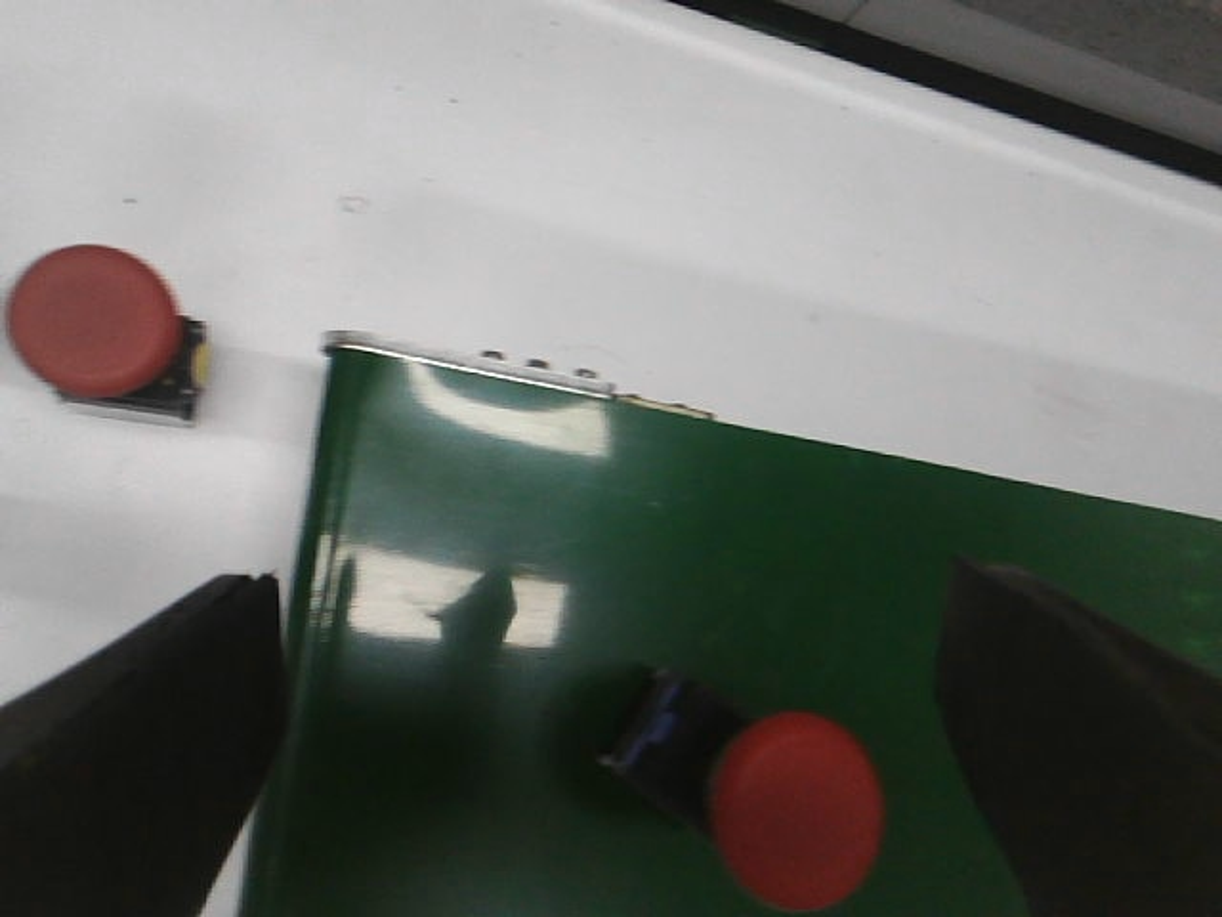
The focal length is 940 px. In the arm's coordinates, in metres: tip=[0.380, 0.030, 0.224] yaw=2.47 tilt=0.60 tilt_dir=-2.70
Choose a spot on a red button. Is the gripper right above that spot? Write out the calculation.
Red button: at (96, 325)
Going straight down, the gripper lands at: (433, 628)
Gap right in the picture ≈ -0.087 m
Gap up in the picture ≈ 0.073 m
Picture right, in the arm's axes = (cos(yaw), sin(yaw)) = (cos(2.47), sin(2.47)) = (-0.783, 0.622)
Picture up, in the arm's axes = (-sin(yaw), cos(yaw)) = (-0.622, -0.783)
Move = gap right · picture right + gap up · picture up = -0.087 · (-0.783, 0.622) + 0.073 · (-0.622, -0.783) = (0.023, -0.111) m
Goal = tip + move = (0.380, 0.030) + (0.023, -0.111) = (0.403, -0.081) m
Length of the move = √(0.023² + (-0.111)²) = 0.113 m
Lined up (within 0.02 m)? 0.113 ≥ 0.02, so no
